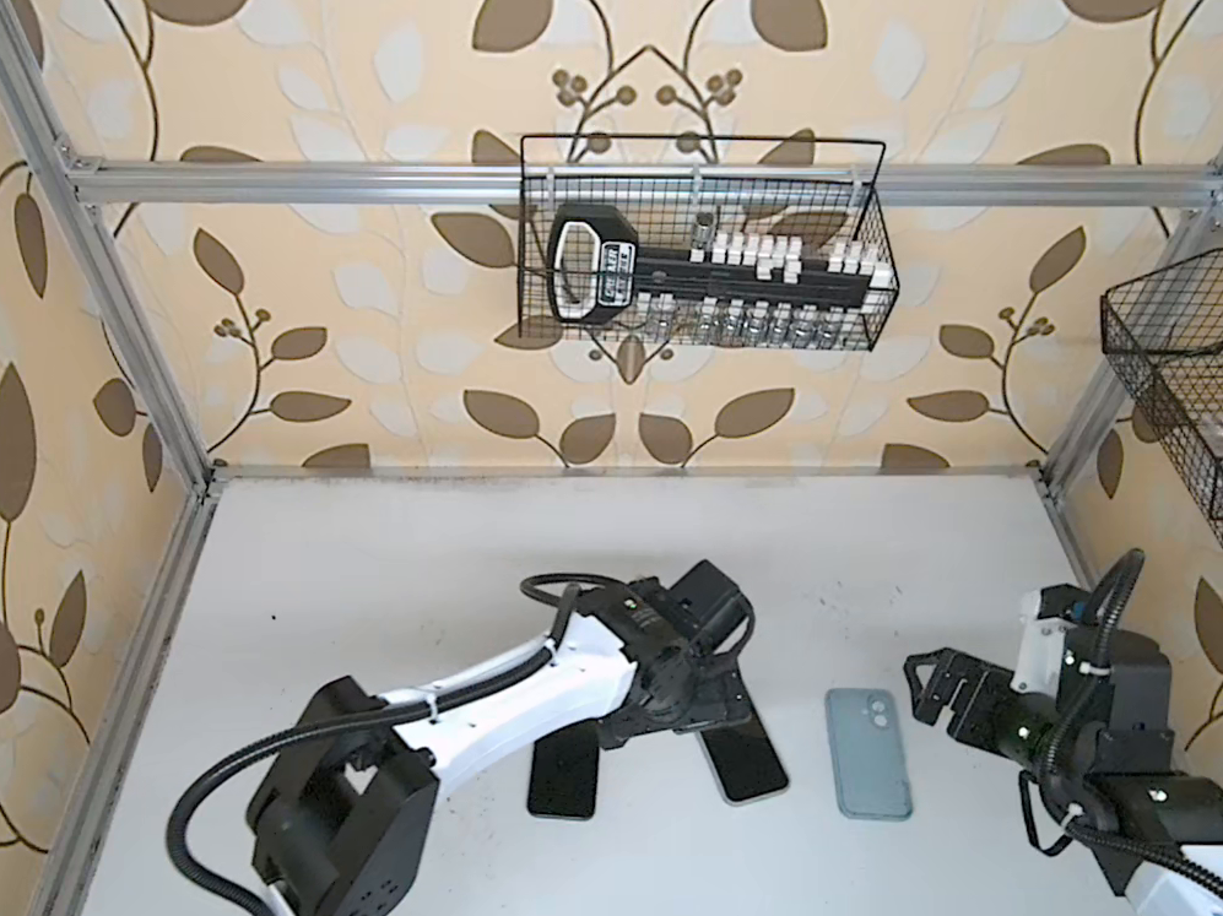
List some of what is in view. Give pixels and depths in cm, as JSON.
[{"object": "aluminium frame bars", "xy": [91, 189], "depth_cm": 94.2}, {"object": "black tool with white bits", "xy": [598, 266], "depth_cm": 84.8}]
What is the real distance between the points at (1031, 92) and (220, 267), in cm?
86.7
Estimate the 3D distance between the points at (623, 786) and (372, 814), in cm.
50.1
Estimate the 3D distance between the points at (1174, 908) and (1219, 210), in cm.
76.0
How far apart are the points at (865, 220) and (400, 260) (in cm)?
50.5
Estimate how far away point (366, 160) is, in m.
0.935
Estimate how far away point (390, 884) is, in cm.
51.5
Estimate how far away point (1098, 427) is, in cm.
117.9
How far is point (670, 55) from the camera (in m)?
0.851
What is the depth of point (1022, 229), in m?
0.985
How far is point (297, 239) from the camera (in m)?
0.997
